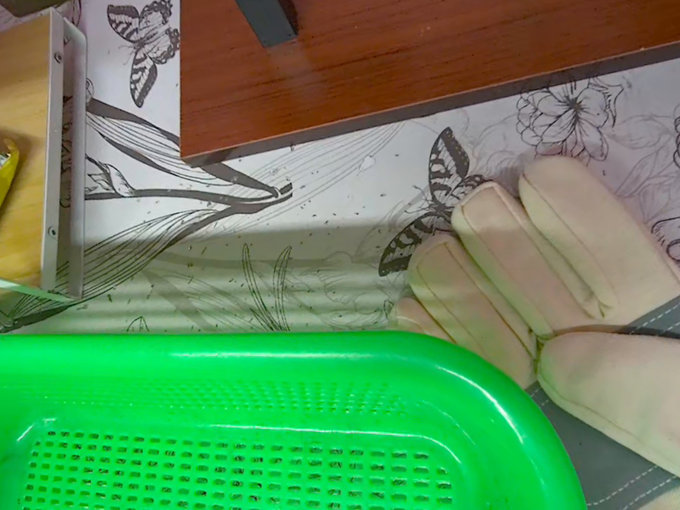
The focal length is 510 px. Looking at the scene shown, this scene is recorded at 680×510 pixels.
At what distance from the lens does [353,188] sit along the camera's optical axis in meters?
0.325

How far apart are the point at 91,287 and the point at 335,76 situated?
217 mm

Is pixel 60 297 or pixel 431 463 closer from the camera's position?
pixel 431 463

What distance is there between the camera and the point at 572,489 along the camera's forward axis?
168mm

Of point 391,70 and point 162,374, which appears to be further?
point 391,70

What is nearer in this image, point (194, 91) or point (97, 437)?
point (97, 437)

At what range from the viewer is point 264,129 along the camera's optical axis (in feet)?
1.101

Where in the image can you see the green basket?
[205, 387]

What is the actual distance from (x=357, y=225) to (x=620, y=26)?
17.6 cm

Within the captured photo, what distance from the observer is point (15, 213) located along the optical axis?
34.5cm

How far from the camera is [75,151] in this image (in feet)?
1.281

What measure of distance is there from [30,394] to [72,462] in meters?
0.054

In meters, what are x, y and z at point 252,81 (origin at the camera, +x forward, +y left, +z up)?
(0.345, 0.059, 0.107)

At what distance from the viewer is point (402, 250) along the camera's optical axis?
30.8 cm

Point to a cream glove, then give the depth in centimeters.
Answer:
(671, 387), 23.6 centimeters

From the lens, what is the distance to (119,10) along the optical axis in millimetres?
413

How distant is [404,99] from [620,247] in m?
0.142

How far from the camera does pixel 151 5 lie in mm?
404

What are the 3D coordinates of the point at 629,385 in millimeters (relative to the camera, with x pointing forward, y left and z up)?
(239, -133, -56)
